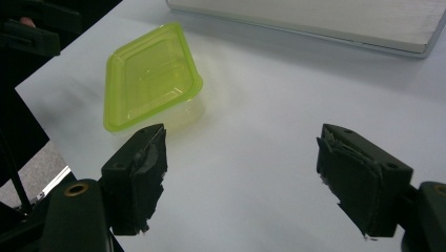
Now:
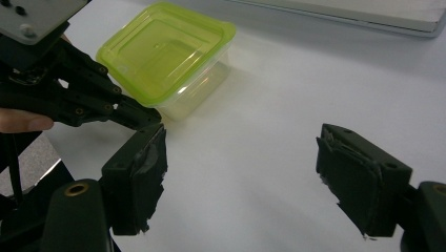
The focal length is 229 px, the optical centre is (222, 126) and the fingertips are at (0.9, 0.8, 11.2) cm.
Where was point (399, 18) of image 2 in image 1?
[391, 40]
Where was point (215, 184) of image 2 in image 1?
[212, 189]
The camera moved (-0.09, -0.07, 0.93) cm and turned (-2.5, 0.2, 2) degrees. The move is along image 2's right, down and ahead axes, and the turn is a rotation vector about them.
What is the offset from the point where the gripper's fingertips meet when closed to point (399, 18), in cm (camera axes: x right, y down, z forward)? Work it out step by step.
In image 1: (391, 40)
Lens distortion: small, but the point shifts too little to triangulate reliably
Depth ≈ 19.9 cm
Right of the camera ≈ 15.6 cm
Down from the camera ≈ -9.5 cm
Offset = (right, down, depth) - fingertips = (15.6, -9.5, 19.9) - (0.9, 0.8, 11.2) = (14.7, -10.3, 8.7) cm
Would the fingertips close on that exact spot? no
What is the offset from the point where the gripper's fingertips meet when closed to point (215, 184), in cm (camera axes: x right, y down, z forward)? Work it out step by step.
In image 1: (212, 189)
Lens distortion: small
With the camera's turn undone = (212, 189) rotated by (2.5, -0.2, -2) degrees = (213, 179)
Shift in y = 179 - 184 = -5 px, too small to triangulate
Depth ≈ 19.3 cm
Right of the camera = (x - centre x) × depth / focal length = (215 - 222) × 19.3 / 229 = -0.6 cm
Down from the camera = (y - centre y) × depth / focal length = (184 - 126) × 19.3 / 229 = 4.9 cm
Offset = (right, down, depth) - fingertips = (-0.6, 4.9, 19.3) - (0.9, 0.8, 11.2) = (-1.5, 4.1, 8.1) cm
Would the fingertips close on that exact spot? no
